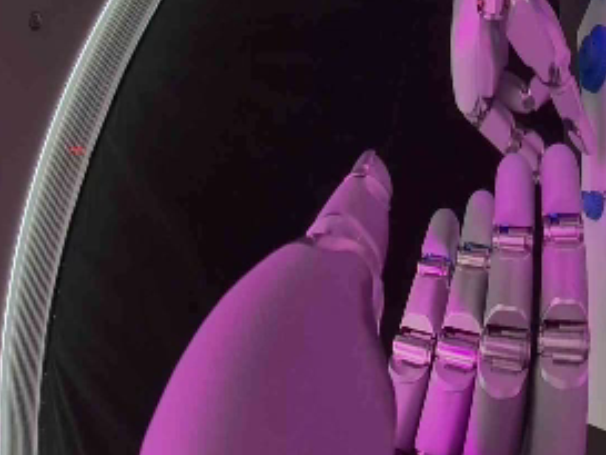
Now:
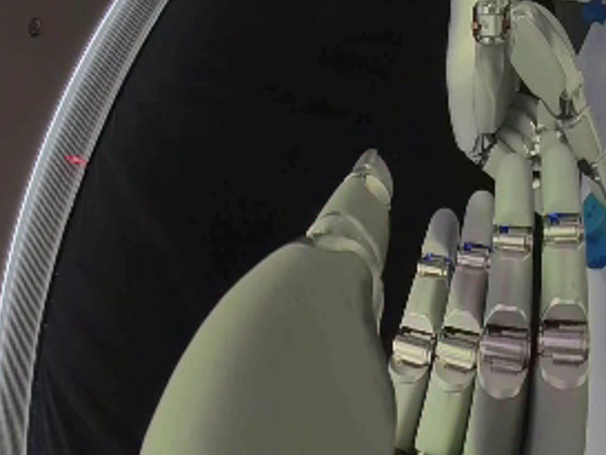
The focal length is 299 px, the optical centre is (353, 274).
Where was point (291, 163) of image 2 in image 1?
[295, 142]
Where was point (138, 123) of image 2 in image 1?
[141, 109]
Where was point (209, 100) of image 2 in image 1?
[211, 84]
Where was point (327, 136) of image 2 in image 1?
[329, 115]
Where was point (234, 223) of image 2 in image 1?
[238, 203]
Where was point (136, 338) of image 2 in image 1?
[143, 321]
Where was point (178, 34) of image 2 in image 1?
[178, 20]
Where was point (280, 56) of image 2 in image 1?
[281, 38]
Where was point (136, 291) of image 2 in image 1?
[142, 275]
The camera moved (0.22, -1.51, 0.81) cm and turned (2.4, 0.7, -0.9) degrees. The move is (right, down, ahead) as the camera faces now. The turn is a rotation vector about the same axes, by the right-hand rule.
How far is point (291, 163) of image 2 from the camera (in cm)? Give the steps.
In image 1: (295, 142)
Lens distortion: too large to triangulate
Estimated depth ≈ 69.5 cm
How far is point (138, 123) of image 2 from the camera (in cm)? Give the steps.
In image 1: (141, 109)
Lens distortion: too large to triangulate
Estimated depth ≈ 82.0 cm
